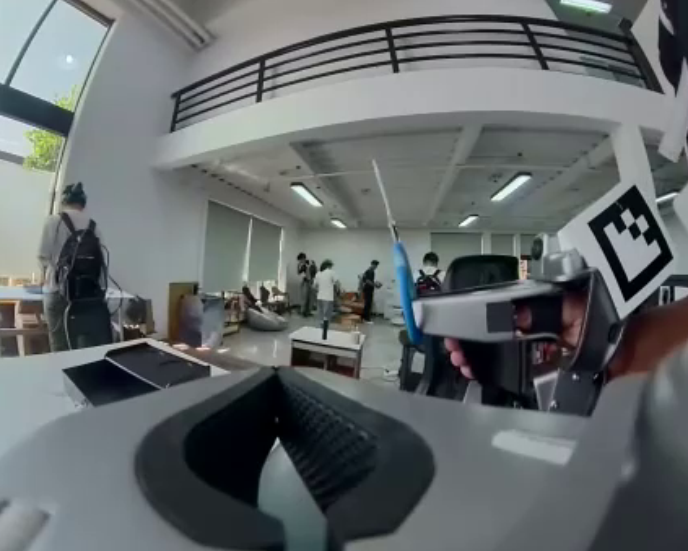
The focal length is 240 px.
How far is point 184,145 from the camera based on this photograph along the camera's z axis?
2.353m

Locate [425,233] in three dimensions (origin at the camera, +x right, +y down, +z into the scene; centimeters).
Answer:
(188.6, -94.0, 570.6)

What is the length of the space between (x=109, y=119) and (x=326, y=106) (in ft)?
8.755

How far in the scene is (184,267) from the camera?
3328mm

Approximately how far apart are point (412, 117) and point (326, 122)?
755 millimetres

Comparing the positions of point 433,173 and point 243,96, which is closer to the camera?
point 243,96

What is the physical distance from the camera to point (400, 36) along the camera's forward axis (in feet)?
6.422

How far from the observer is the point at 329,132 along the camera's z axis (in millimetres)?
2113

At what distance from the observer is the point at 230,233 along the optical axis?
444.3 centimetres

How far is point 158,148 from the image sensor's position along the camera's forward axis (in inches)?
96.69

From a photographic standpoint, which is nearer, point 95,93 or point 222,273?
point 95,93

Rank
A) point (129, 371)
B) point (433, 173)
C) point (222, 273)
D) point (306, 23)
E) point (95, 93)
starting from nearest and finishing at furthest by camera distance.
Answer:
1. point (129, 371)
2. point (95, 93)
3. point (306, 23)
4. point (433, 173)
5. point (222, 273)

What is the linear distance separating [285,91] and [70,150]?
2.584 metres

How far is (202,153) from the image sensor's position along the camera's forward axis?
7.672 feet

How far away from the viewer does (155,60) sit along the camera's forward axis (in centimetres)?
208.0

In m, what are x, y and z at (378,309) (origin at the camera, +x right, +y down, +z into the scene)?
(0.750, 0.744, 5.498)

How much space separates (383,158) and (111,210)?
3.588 metres

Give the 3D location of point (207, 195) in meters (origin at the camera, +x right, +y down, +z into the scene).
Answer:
(-2.285, -1.361, 3.601)

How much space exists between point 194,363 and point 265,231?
5.499m

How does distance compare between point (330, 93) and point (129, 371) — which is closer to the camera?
point (129, 371)

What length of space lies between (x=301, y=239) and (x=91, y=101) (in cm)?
487.9

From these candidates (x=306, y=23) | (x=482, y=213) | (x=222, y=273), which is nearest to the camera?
(x=306, y=23)

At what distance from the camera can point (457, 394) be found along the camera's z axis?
1.072 metres
